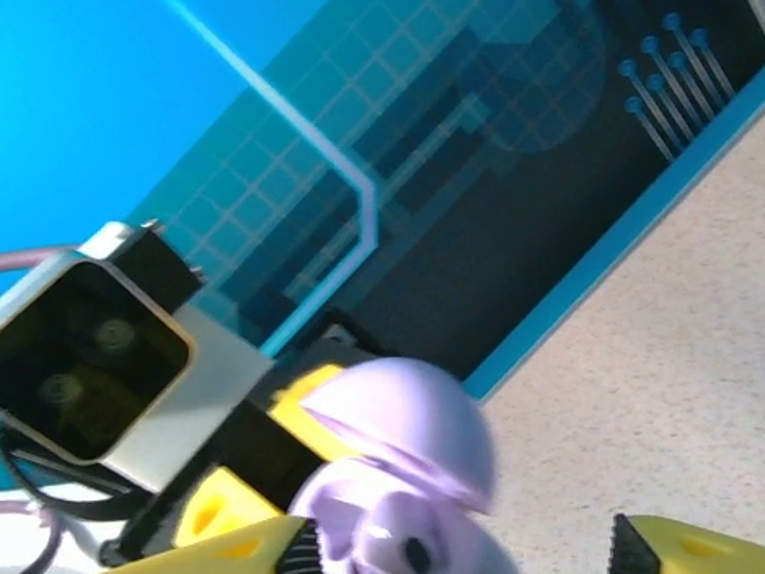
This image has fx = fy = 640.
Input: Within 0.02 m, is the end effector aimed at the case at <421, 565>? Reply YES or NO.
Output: YES.
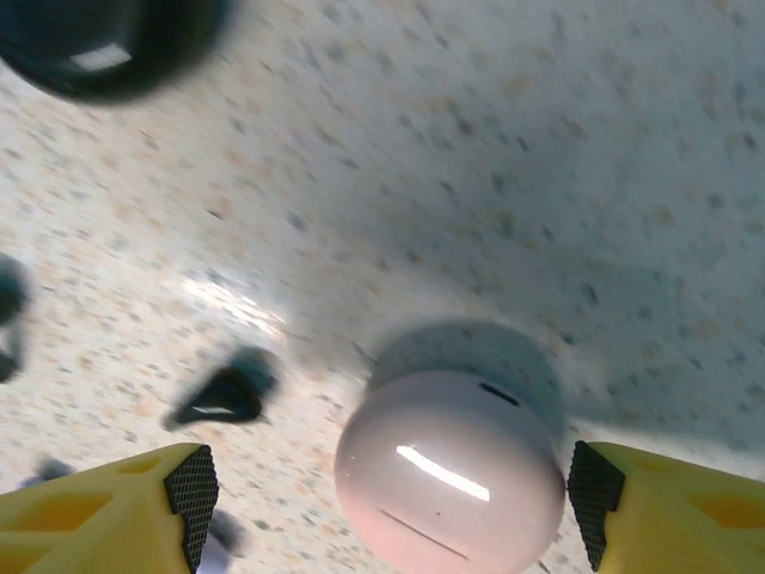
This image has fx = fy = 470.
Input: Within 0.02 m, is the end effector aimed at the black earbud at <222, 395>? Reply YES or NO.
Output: NO.
